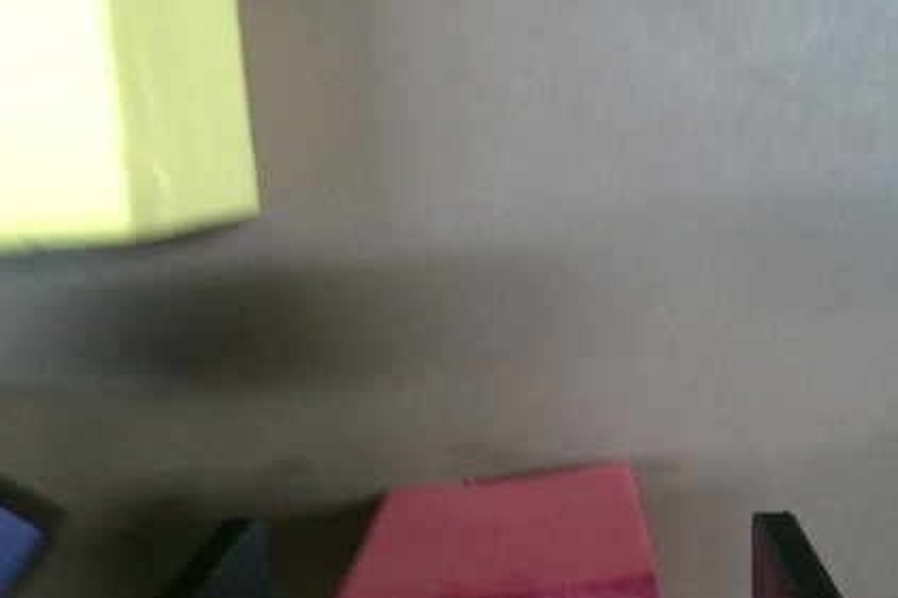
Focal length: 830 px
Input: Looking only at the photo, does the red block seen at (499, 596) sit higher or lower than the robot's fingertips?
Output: Lower.
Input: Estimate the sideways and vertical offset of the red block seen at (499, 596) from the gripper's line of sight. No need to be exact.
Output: 1 mm left; 3 mm down.
